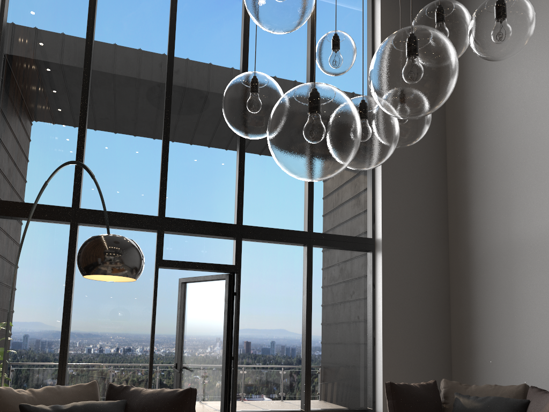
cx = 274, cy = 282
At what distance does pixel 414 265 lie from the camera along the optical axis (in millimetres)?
5725

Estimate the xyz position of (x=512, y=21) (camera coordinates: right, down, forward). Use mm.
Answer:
(680, -745, 1339)

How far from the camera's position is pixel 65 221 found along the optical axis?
15.5ft

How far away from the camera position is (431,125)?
6.06 m

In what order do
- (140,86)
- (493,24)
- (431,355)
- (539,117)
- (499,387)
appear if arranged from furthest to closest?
(431,355)
(140,86)
(539,117)
(499,387)
(493,24)

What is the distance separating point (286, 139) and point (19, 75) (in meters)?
4.94

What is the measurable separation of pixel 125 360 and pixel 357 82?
4483 millimetres

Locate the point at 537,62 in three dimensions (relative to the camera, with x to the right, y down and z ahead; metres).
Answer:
(2.67, -2.24, 4.77)

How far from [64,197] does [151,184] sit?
892 millimetres

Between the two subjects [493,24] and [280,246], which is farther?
[280,246]

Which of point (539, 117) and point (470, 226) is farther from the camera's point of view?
point (470, 226)

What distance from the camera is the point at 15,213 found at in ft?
15.1

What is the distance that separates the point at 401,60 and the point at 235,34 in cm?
513

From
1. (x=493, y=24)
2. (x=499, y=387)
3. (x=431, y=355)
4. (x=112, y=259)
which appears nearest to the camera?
(x=493, y=24)

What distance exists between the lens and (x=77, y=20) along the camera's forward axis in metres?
5.10

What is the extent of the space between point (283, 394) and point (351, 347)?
100cm

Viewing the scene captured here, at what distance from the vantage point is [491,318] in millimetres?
5145

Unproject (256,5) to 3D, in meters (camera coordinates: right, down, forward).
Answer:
(-0.06, -0.87, 1.47)

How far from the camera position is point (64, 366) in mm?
4564

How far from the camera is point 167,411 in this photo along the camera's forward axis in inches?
122

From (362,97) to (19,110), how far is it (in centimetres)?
456

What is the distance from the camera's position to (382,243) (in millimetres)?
5627

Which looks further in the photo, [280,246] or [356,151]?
[280,246]
